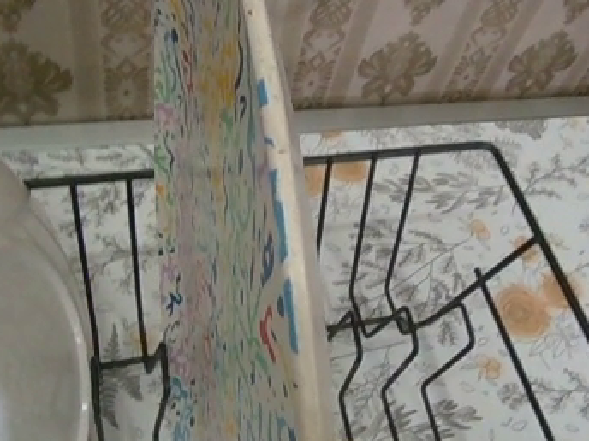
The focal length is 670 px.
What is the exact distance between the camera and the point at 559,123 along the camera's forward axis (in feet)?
1.886

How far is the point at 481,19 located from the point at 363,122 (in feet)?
0.398

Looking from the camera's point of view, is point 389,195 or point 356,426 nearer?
point 356,426

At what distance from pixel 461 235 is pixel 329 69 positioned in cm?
16.3

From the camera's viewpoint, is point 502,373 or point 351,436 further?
point 502,373

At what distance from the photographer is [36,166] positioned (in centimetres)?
44.6

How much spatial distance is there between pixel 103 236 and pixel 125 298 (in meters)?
0.046

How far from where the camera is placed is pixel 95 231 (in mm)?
427

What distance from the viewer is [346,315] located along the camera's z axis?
1.384ft

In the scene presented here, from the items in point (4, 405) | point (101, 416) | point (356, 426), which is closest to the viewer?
point (4, 405)

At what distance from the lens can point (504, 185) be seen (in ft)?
1.708

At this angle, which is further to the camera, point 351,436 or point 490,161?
point 490,161

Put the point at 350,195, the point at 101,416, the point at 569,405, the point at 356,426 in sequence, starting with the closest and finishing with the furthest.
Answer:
the point at 101,416 → the point at 356,426 → the point at 569,405 → the point at 350,195

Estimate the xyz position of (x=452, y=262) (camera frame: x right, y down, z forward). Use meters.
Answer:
(0.112, 0.030, 0.469)

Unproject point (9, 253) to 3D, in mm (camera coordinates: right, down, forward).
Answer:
(-103, 12, 244)

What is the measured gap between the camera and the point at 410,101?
0.578m

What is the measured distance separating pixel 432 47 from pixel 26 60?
30.0 cm

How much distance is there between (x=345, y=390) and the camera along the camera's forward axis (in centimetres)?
39.4

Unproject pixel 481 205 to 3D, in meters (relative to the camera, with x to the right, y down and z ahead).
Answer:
(0.142, -0.011, 0.504)

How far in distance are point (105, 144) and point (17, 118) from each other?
2.71 inches

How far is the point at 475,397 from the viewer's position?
413mm

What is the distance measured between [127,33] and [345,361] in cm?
25.5

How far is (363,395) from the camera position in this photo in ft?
1.309
